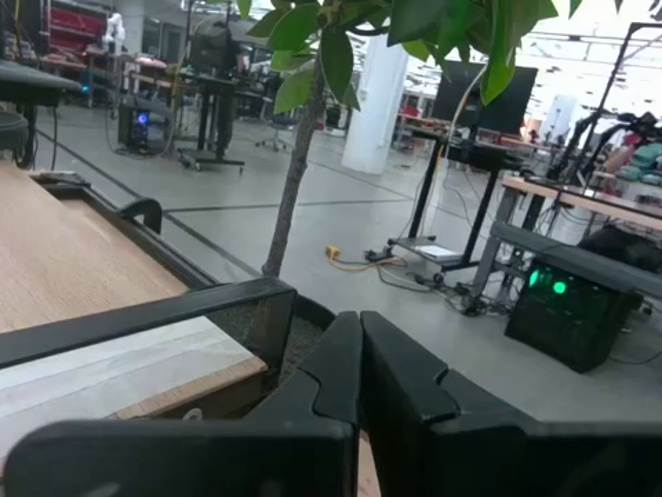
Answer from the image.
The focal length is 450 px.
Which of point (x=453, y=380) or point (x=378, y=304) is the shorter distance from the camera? point (x=453, y=380)
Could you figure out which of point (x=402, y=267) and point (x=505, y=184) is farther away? point (x=402, y=267)
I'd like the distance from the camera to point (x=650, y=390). 8 ft
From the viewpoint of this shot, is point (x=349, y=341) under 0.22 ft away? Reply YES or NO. NO
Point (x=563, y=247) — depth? 9 ft
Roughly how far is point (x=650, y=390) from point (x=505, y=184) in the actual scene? 4 ft
